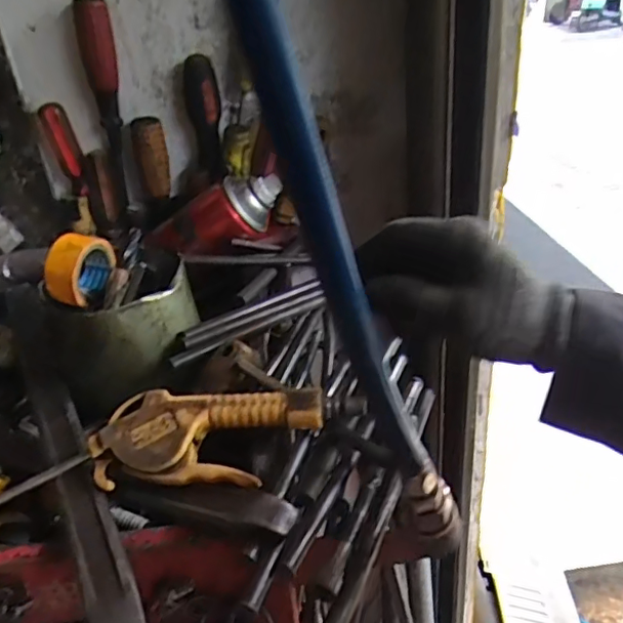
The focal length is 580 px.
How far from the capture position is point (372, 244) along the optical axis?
0.352 meters

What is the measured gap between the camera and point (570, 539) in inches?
55.57

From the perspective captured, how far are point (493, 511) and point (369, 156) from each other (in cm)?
103.7

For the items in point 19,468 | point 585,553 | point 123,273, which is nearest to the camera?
point 19,468

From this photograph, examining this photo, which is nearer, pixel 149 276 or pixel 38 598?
pixel 38 598

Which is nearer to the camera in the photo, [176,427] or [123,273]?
[176,427]

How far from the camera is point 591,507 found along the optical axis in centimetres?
140.7

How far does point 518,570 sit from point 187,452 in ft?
4.267

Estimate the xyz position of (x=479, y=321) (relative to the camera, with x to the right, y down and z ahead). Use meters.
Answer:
(0.092, 0.005, 0.318)

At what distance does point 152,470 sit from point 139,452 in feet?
0.044

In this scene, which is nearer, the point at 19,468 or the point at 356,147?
the point at 19,468

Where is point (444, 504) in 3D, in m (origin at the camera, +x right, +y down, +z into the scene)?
(0.062, 0.090, 0.268)

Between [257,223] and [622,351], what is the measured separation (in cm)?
30.9

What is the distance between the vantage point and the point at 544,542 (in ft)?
4.534

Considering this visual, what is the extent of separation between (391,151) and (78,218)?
1.023 feet

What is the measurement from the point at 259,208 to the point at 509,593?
113.4 cm

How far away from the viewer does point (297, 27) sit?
502 mm

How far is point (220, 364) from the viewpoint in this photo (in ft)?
1.258

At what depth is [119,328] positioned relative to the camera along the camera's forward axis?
0.378 m

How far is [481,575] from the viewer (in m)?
1.272

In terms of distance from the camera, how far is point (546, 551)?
4.538 ft

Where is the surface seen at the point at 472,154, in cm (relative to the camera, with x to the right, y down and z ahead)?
(13.5, -13.2, 48.3)

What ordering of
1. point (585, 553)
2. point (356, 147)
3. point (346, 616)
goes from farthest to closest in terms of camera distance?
point (585, 553) > point (356, 147) > point (346, 616)
